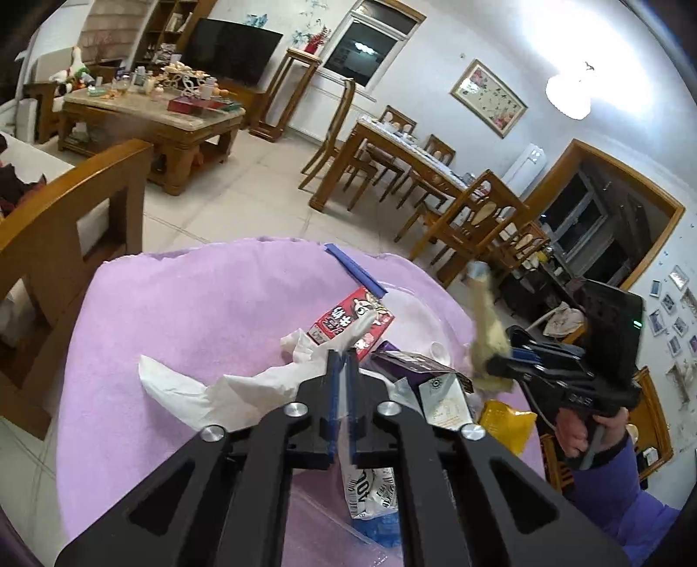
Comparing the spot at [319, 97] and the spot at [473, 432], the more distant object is the spot at [319, 97].
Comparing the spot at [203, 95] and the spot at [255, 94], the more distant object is the spot at [255, 94].
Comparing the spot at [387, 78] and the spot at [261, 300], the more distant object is the spot at [387, 78].
